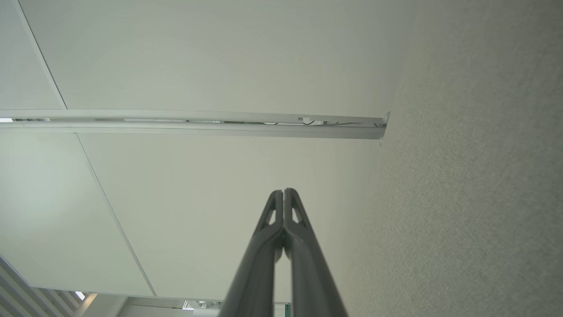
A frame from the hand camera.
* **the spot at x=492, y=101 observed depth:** 6.4 inches
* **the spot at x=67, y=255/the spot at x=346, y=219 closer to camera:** the spot at x=346, y=219
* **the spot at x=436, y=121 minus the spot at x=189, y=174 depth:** -22.3 inches
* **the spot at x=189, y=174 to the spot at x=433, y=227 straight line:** 30.0 inches
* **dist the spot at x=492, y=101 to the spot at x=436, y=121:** 2.6 inches
